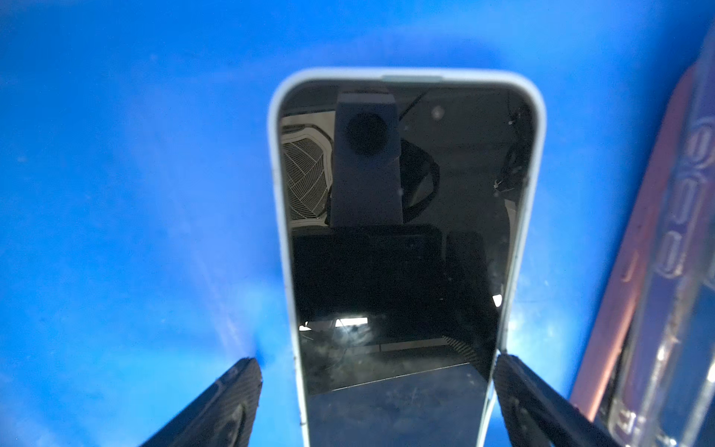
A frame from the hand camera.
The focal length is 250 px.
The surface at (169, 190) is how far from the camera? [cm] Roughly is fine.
about 8 cm
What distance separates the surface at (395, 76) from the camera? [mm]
about 69 mm
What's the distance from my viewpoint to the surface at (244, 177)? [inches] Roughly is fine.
about 3 in
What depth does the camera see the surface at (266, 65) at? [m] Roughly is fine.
about 0.07 m
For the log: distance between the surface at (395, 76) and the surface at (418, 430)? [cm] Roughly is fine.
about 13 cm
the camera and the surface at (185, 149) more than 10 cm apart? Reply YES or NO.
NO
